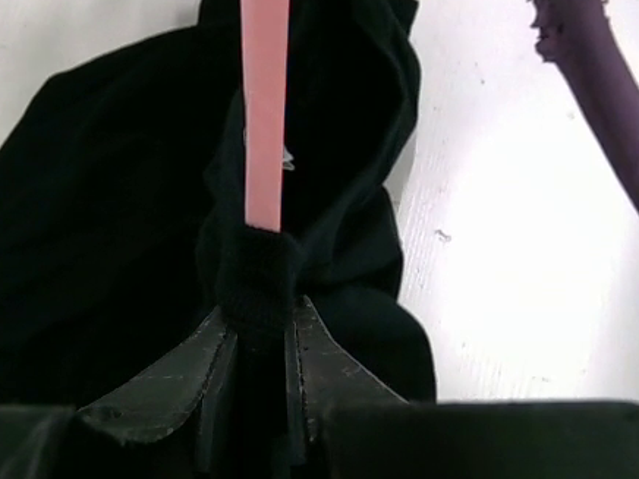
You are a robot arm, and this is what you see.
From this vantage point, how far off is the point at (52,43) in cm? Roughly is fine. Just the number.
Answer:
36
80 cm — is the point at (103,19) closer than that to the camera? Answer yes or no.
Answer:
yes
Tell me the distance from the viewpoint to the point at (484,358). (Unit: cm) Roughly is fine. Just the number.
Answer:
34
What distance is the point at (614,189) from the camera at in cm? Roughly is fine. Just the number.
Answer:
37
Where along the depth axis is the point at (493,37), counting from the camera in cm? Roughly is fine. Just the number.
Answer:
39
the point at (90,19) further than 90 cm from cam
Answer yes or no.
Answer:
no
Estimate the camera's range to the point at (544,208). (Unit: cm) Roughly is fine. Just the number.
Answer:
36
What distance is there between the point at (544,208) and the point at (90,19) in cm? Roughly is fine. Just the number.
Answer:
32
